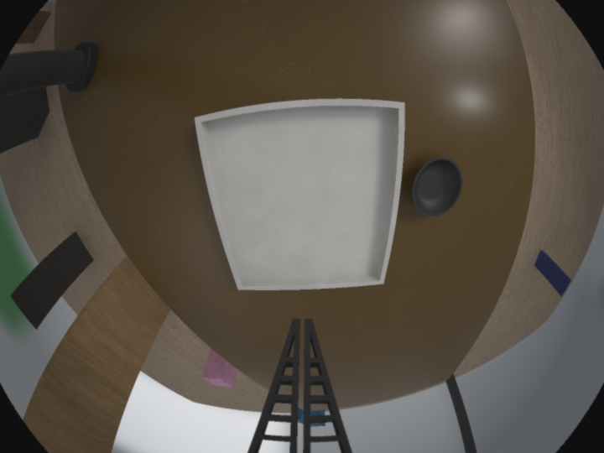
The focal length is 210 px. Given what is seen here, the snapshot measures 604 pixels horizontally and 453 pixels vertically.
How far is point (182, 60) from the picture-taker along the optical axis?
0.170m

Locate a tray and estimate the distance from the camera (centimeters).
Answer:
(305, 190), 25.1 centimeters

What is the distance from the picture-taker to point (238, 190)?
0.826ft

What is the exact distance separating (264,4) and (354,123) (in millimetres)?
181

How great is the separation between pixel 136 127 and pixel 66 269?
181.5 cm

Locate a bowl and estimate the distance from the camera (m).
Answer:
(437, 186), 0.240 m

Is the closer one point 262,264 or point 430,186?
point 430,186

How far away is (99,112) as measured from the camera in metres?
0.186

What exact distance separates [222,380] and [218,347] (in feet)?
3.245

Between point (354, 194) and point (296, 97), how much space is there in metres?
0.132

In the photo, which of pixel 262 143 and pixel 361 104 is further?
pixel 262 143

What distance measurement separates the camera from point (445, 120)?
19.9 centimetres

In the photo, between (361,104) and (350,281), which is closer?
(361,104)

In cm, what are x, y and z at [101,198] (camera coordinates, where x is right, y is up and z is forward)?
(-36.5, 5.1, 25.8)

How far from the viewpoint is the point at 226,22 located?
0.149m

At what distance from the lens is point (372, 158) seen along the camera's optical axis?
0.228 metres

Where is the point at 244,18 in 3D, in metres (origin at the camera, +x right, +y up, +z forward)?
(-0.064, 0.234, 0.148)

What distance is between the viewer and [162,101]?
19.3 cm

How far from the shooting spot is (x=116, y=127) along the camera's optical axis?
203mm
